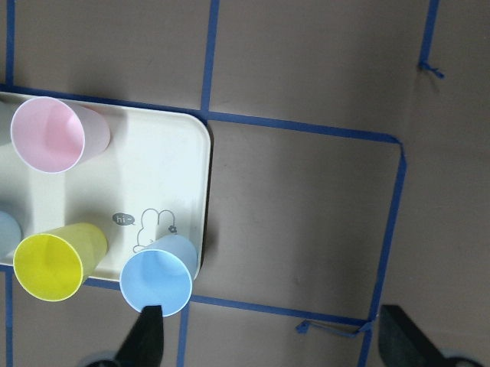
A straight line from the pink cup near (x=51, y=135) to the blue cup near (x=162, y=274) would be 8.2 inches long.
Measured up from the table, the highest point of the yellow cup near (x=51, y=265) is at 3.3 inches.
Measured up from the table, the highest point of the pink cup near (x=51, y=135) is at 3.4 inches.
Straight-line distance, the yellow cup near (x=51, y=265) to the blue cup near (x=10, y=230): 2.9 inches.
